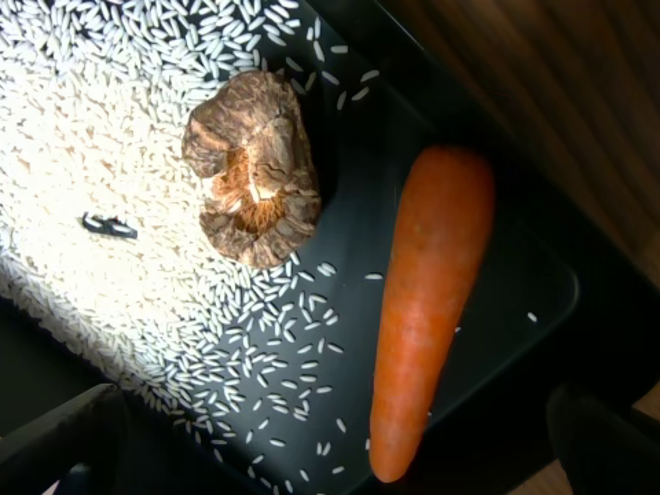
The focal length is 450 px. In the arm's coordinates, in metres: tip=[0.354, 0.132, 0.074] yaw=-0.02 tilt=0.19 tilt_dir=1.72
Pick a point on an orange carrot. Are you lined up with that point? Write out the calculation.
Orange carrot: pixel (425, 303)
Where the gripper would land: (343, 278)
Gap right in the image ≈ 0.027 m
Gap up in the image ≈ 0.004 m
Image right, in the arm's axes = (cos(yaw), sin(yaw)) = (cos(-0.02), sin(-0.02)) = (1.000, -0.020)
Image up, in the arm's axes = (-sin(yaw), cos(yaw)) = (0.020, 1.000)
Move = gap right × image right + gap up × image up = 0.027 × (1.000, -0.020) + 0.004 × (0.020, 1.000) = (0.027, 0.003) m
Goal = tip + move = (0.354, 0.132) + (0.027, 0.003) = (0.381, 0.135) m
Length of the move = √(0.027² + 0.003²) = 0.027 m
Lined up (within 0.02 m)? 0.027 ≥ 0.02, so no
